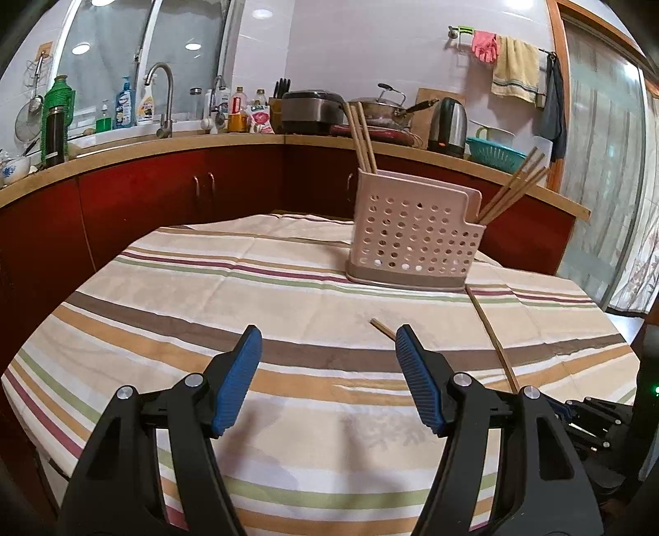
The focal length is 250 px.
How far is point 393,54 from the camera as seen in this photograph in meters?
1.011

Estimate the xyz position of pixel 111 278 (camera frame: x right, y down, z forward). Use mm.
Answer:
(-332, 18, 280)

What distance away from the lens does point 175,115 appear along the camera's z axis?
1.051 metres

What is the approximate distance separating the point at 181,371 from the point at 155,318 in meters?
0.089

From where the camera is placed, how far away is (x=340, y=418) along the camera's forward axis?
17.1 cm

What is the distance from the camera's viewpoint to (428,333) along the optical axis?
26.4 cm

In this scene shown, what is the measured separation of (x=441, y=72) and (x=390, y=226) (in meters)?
1.248

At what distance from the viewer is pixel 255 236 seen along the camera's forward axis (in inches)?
17.65

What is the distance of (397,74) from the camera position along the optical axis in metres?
1.059

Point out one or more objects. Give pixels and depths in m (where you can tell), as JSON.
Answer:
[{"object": "pale perforated utensil holder", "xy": [412, 239], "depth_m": 0.311}, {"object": "wooden counter", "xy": [206, 142], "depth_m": 0.649}, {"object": "glass door", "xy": [606, 165]}]

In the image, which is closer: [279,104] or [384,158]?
[384,158]

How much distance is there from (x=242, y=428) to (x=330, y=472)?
0.234 feet

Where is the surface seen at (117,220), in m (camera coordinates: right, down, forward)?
(-0.570, -0.122, 0.494)

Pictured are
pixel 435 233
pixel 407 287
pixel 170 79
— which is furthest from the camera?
pixel 170 79

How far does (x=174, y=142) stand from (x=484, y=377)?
832 mm

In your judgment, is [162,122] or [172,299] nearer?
[172,299]

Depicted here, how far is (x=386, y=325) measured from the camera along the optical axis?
0.895 ft

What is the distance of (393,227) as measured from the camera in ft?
1.002
